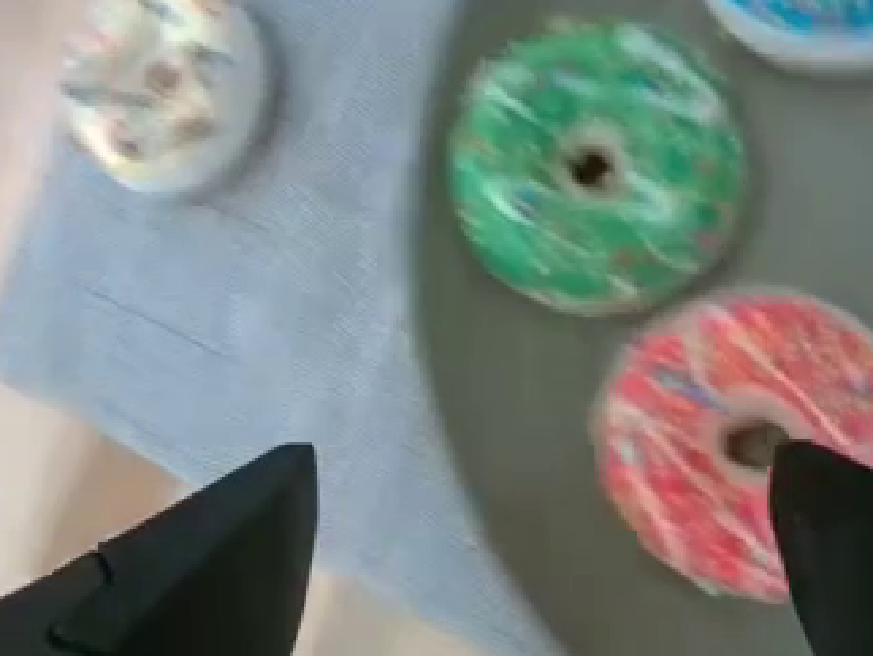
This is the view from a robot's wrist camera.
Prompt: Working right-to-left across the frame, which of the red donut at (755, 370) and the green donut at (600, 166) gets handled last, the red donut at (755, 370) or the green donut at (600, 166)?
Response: the green donut

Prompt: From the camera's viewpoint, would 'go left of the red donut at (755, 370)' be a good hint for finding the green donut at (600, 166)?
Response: yes

